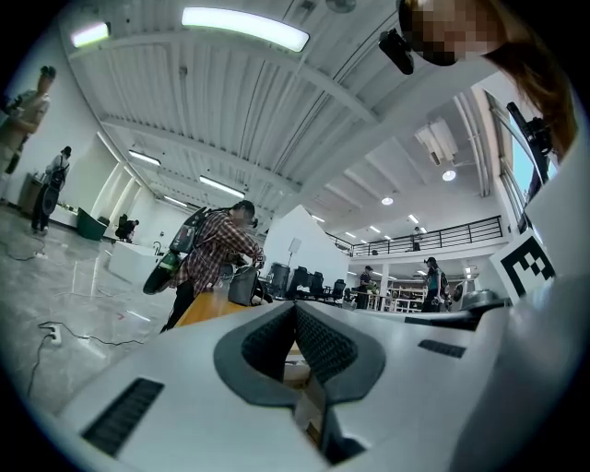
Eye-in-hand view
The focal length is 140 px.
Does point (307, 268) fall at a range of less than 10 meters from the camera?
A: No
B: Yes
B
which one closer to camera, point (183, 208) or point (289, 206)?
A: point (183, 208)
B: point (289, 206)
B
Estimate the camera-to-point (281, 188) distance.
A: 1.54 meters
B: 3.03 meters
B
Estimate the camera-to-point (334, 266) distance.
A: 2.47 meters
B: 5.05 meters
B
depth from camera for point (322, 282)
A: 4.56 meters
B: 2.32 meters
A
